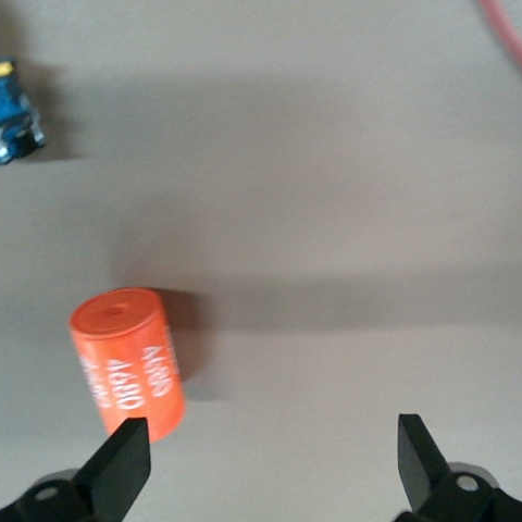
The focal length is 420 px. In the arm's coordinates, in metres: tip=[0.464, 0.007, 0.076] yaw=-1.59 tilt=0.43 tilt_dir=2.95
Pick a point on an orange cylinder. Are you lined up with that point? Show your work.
Orange cylinder: pixel (127, 361)
Spot straight below the gripper: (295, 301)
Error right in the picture ≈ -0.084 m
Error up in the picture ≈ -0.012 m
Picture right, in the arm's axes = (cos(yaw), sin(yaw)) = (cos(-1.59), sin(-1.59)) = (-0.019, -1.000)
Picture up, in the arm's axes = (-sin(yaw), cos(yaw)) = (1.000, -0.019)
Move = error right × picture right + error up × picture up = -0.084 × (-0.019, -1.000) + (-0.012) × (1.000, -0.019) = (-0.010, 0.084) m
Target = tip + move = (0.464, 0.007) + (-0.010, 0.084) = (0.454, 0.091) m
Distance to move = √((-0.010)² + 0.084²) = 0.085 m
Lined up (within 0.02 m)? 0.085 ≥ 0.02, so no
